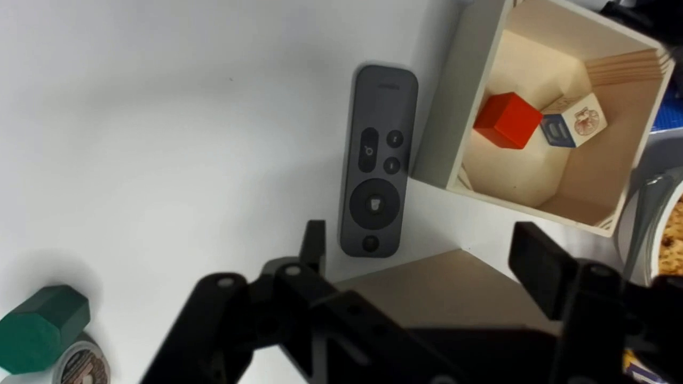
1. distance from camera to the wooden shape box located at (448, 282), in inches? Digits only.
10.3
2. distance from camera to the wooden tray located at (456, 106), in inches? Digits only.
10.1
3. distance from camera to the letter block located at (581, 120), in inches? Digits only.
11.2
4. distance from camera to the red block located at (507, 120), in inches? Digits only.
10.8
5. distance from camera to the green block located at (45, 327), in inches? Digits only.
9.1
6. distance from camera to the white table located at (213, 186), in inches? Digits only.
10.8
